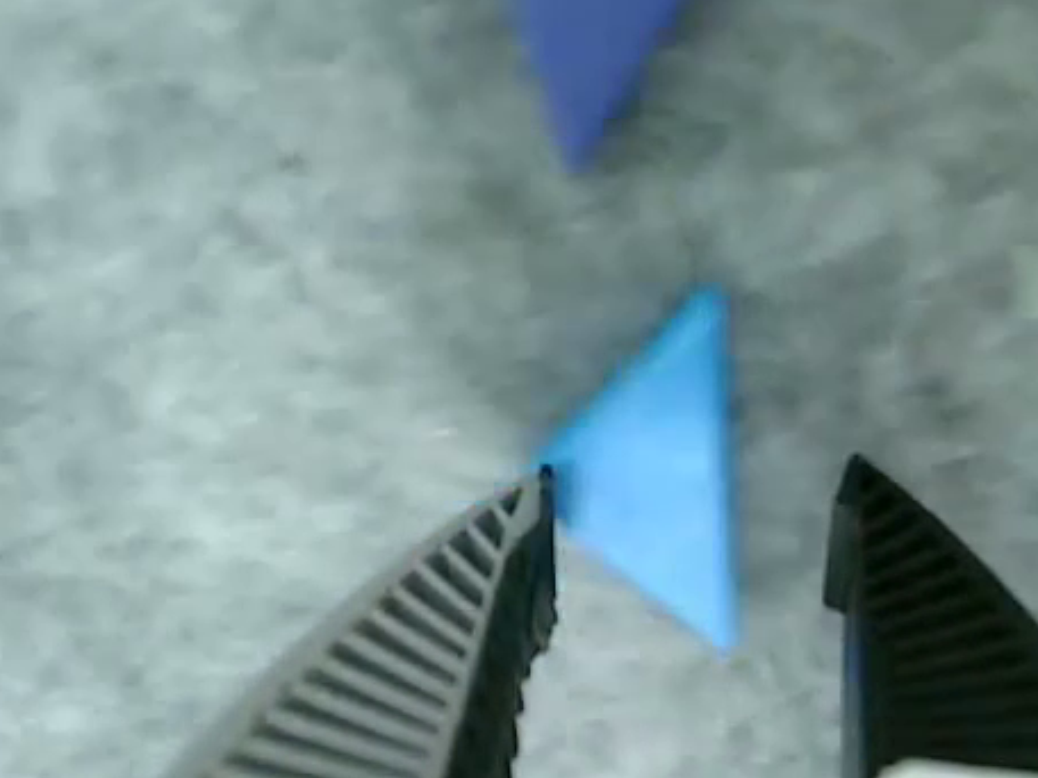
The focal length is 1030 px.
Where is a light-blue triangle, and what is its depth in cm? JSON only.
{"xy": [656, 458], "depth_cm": 11.8}
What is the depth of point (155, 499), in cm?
12.7
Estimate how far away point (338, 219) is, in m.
0.114
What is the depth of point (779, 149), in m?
0.111
